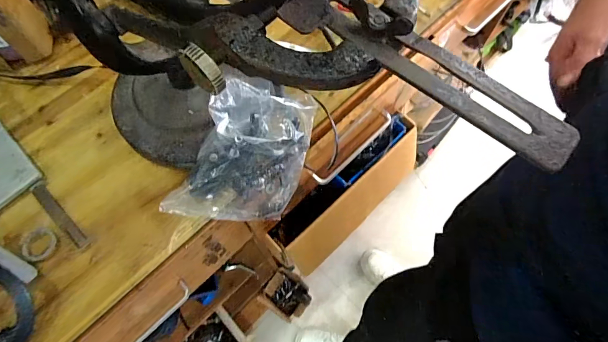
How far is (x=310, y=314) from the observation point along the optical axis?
1.216m

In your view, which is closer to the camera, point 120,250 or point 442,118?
point 120,250

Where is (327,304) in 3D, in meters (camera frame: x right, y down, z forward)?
(0.082, 0.455, 1.232)

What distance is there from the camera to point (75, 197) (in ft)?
1.772

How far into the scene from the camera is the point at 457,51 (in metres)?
1.089

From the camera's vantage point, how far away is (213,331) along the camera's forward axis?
1044 millimetres

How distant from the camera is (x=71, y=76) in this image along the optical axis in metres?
0.612

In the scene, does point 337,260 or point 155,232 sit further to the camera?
point 337,260

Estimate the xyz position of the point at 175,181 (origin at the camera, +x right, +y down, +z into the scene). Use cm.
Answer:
(-19.7, 1.7, 55.3)

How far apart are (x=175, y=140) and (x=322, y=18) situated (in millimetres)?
391

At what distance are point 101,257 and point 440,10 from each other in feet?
2.306

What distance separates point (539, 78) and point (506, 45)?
0.471 meters

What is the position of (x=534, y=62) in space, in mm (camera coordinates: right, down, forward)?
(1199, -563, 1872)

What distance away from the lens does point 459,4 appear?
68.1cm

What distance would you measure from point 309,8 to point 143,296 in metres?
0.528

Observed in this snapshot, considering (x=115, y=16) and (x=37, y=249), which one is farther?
(x=37, y=249)

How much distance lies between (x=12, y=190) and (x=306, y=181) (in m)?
0.452

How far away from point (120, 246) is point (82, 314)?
9.6 cm

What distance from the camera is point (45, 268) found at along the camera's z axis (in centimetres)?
49.5

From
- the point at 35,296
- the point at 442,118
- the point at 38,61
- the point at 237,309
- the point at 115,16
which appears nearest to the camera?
the point at 115,16

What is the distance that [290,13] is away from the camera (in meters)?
0.190

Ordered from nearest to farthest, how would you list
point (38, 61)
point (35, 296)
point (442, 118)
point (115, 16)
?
point (115, 16) → point (35, 296) → point (38, 61) → point (442, 118)

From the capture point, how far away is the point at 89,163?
0.565 meters
